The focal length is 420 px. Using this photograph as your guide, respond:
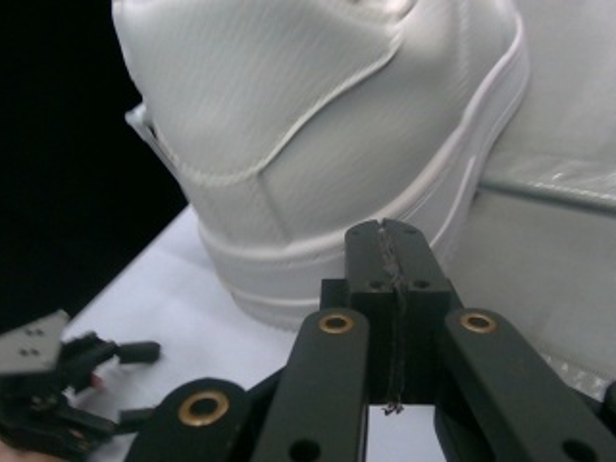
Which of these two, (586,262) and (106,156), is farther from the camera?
(106,156)

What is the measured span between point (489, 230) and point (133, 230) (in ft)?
4.197

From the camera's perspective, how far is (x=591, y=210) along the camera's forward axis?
5.90 inches

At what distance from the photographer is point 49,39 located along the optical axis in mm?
1110

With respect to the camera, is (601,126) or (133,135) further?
(133,135)

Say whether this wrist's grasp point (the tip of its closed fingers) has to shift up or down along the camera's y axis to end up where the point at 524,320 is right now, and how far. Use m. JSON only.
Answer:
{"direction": "down", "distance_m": 0.064}

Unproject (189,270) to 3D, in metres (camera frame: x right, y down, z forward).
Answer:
(-0.148, 0.050, 0.544)

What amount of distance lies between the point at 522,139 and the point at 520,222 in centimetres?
21.3

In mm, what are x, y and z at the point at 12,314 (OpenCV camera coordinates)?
(-820, 234, 1235)

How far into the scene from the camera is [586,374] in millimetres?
270

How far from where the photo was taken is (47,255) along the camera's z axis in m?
1.261

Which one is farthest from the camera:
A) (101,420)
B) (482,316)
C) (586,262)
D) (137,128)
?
(137,128)

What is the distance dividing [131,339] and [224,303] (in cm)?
12.0

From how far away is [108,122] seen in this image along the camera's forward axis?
127.4cm

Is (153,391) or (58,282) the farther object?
(58,282)

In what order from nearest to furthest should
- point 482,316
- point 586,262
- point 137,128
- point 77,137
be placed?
point 482,316, point 586,262, point 137,128, point 77,137

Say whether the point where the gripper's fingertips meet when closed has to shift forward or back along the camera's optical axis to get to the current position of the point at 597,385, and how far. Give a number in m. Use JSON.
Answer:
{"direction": "forward", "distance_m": 0.149}

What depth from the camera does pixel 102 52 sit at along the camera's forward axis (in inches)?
47.43

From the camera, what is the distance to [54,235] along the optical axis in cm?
126.4

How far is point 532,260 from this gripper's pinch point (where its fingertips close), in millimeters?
294

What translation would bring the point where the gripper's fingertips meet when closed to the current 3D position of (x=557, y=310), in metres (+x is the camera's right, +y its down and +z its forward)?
(0.175, 0.056, 0.197)

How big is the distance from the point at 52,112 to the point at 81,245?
15.43 inches

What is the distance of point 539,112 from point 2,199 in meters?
1.318

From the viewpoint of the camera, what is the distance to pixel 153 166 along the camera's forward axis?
4.626ft

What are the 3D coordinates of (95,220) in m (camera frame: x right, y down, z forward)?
(-0.644, -0.033, 1.331)

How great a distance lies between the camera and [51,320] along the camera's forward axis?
374 millimetres

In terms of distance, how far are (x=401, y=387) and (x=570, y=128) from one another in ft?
0.541
